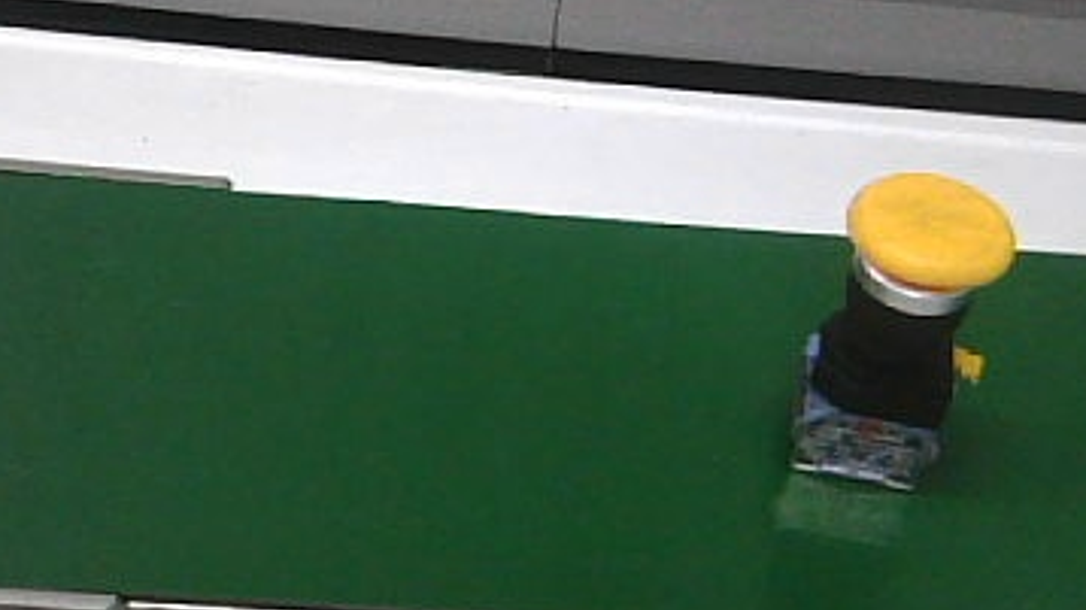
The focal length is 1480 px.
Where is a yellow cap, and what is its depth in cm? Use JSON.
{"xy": [929, 232], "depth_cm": 33.7}
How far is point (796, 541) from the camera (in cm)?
36.2
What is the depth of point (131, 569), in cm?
33.9
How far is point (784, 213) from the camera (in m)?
0.567
